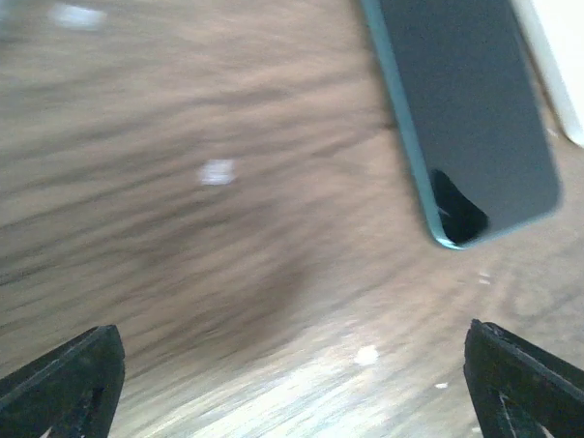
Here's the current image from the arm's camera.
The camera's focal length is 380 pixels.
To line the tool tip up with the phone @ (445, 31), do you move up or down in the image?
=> up
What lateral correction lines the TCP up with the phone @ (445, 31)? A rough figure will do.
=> right 6 centimeters
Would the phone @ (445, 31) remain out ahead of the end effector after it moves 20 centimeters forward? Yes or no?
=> no
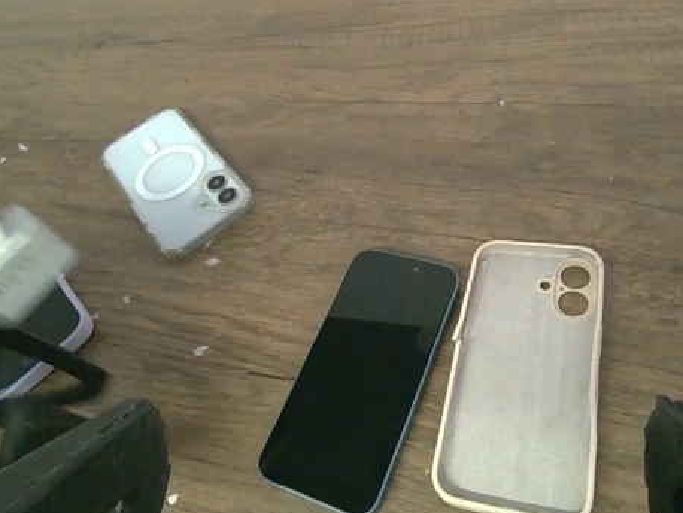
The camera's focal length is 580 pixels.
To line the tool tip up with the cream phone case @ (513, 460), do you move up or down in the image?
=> down
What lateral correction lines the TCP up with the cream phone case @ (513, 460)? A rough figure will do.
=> right 5 centimeters
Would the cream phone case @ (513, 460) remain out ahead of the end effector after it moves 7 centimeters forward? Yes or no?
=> yes
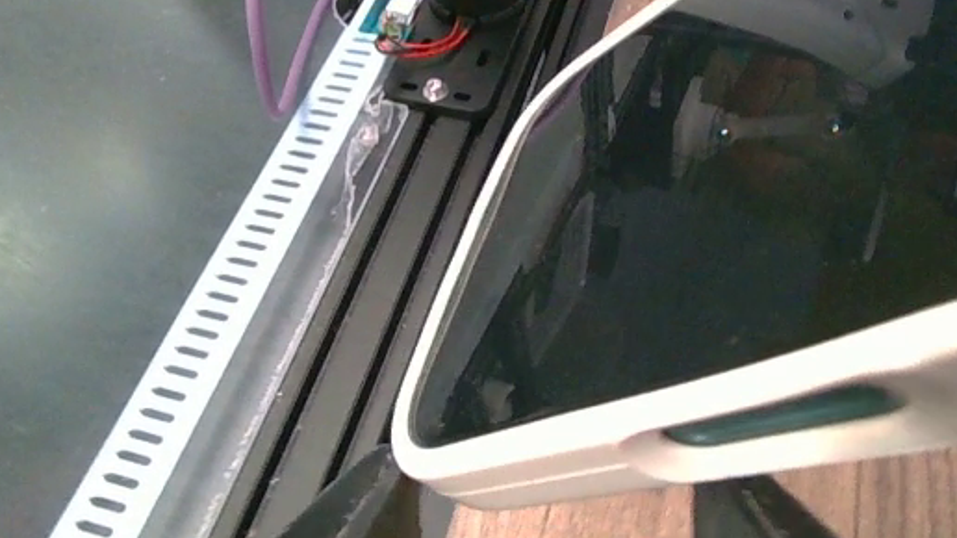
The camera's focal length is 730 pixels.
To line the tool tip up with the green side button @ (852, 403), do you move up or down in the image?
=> up
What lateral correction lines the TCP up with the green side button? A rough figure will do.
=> right 2 centimeters
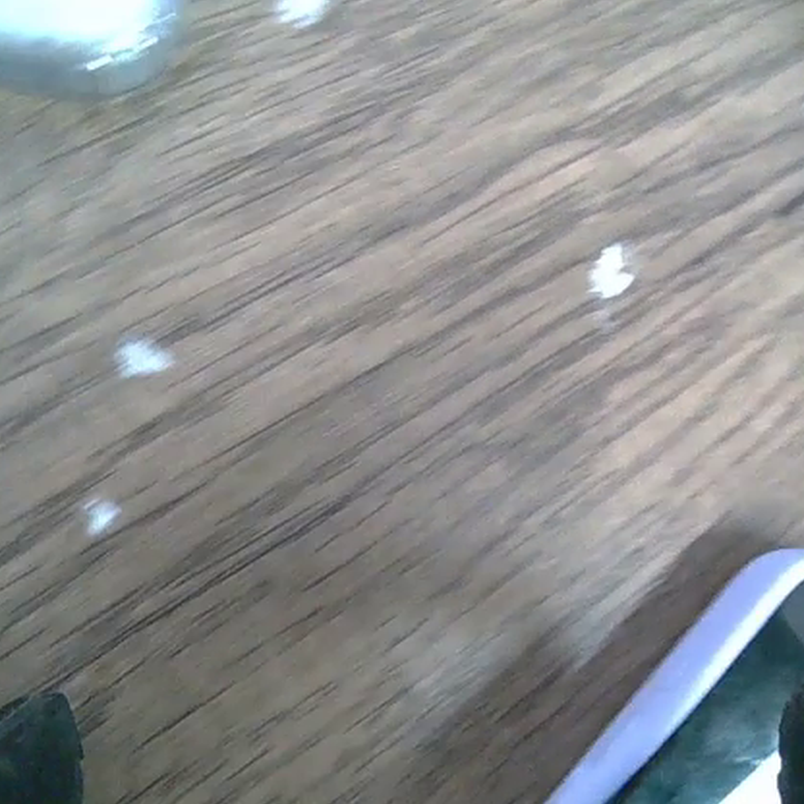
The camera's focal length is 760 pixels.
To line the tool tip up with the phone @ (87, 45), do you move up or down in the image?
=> up
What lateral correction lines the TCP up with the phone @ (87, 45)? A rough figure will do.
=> left 5 centimeters
